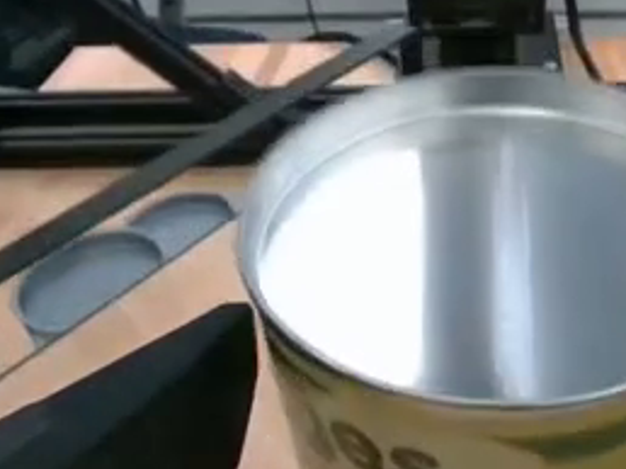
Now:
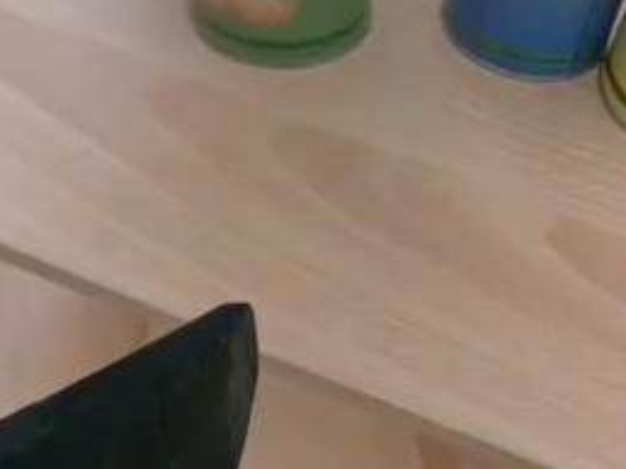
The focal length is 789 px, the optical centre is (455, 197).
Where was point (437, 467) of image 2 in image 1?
out of view
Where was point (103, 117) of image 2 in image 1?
out of view
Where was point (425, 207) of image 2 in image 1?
out of view
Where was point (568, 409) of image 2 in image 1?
out of view
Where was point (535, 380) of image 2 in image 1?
out of view
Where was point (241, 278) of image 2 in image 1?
out of view
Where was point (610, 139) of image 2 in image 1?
out of view
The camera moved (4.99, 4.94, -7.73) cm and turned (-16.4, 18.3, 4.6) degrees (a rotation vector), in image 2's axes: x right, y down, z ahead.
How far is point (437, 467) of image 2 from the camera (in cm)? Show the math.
In image 1: out of view, so can't triangulate
Depth ≈ 34.5 cm
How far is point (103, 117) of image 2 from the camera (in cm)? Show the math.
In image 1: out of view, so can't triangulate
Depth ≈ 25.2 cm
